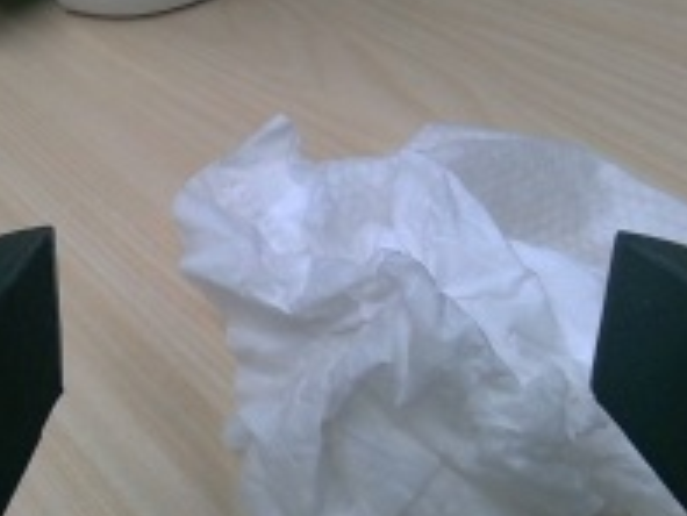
What distance separates the tissue at [406, 322] from the camera in centimeters?
About 12.6 centimetres.

What's the camera's distance to the spot at [507, 196] in centimeters?
About 18.5 centimetres.

Looking at this photo, would you say the spot at [197, 489] is nearer to the camera than the spot at [169, 273]?
Yep.

